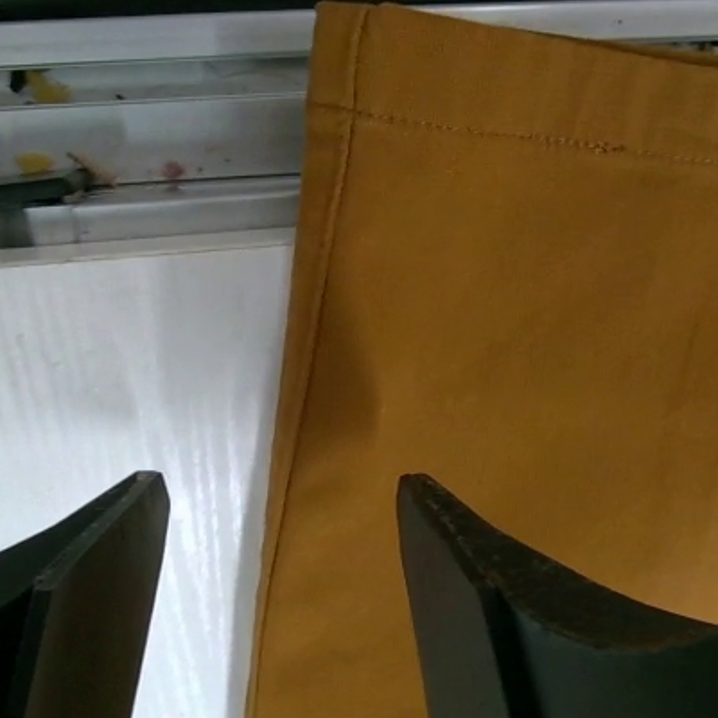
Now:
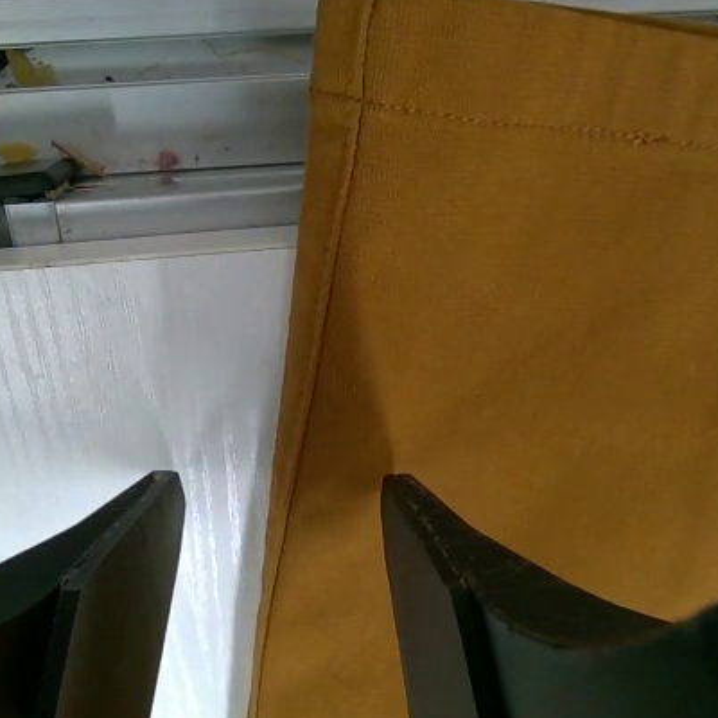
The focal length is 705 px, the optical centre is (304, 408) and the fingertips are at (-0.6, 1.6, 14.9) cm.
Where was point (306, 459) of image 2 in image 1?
[304, 440]
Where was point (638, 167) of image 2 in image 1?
[599, 173]
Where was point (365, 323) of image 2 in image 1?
[356, 313]
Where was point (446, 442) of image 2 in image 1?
[432, 425]
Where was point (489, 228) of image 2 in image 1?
[467, 227]
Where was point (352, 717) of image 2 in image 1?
[348, 690]
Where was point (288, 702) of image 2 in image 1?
[285, 676]
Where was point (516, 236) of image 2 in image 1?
[492, 234]
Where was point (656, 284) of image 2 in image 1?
[621, 278]
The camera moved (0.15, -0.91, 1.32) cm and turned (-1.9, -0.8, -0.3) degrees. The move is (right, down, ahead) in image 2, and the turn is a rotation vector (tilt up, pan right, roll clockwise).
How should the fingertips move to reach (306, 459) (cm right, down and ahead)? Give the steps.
Same point in image 1: (304, 440)
Lens distortion: small
With the camera's turn undone = (304, 440) rotated by (1.9, 0.8, 0.3) degrees = (314, 417)
Disparity in y = 417 - 459 = -42 px
Pixels from centre = 417 - 408 = 9 px
Depth = (focal length × move down - pixels from centre × move ahead) / disparity = (705 × (-0.91) - 9 × 1.32) / (-42) = (-641.55 - 11.88) / (-42) = -653.43 / (-42) = 15.6 cm
Right of the camera = (x - centre x) × depth / focal length = (306 - 304) × 15.6 / 705 = 0.0 cm
Down from the camera = (y - centre y) × depth / focal length = (459 - 408) × 15.6 / 705 = 1.1 cm
Offset = (right, down, depth) - fingertips = (0.0, 1.1, 15.6) - (-0.6, 1.6, 14.9) = (0.6, -0.5, 0.7) cm
Is that point where the fingertips would close? maybe
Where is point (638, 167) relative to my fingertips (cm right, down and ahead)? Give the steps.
Same point in image 1: (599, 173)
Lens distortion: small
With the camera's turn undone = (599, 173) rotated by (1.9, 0.8, 0.3) degrees = (616, 147)
Disparity in x = 616 - 638 = -22 px
Pixels from centre = 616 - 304 = 312 px
Depth = (focal length × move right - pixels from centre × move ahead) / disparity = (705 × 0.15 - 312 × 1.32) / (-22) = (105.75 - 411.84) / (-22) = -306.09 / (-22) = 13.9 cm
Right of the camera = (x - centre x) × depth / focal length = (638 - 304) × 13.9 / 705 = 6.6 cm
Down from the camera = (y - centre y) × depth / focal length = (167 - 408) × 13.9 / 705 = -4.8 cm
Offset = (right, down, depth) - fingertips = (6.6, -4.8, 13.9) - (-0.6, 1.6, 14.9) = (7.2, -6.4, -1.0) cm
Is that point where the fingertips would close? no
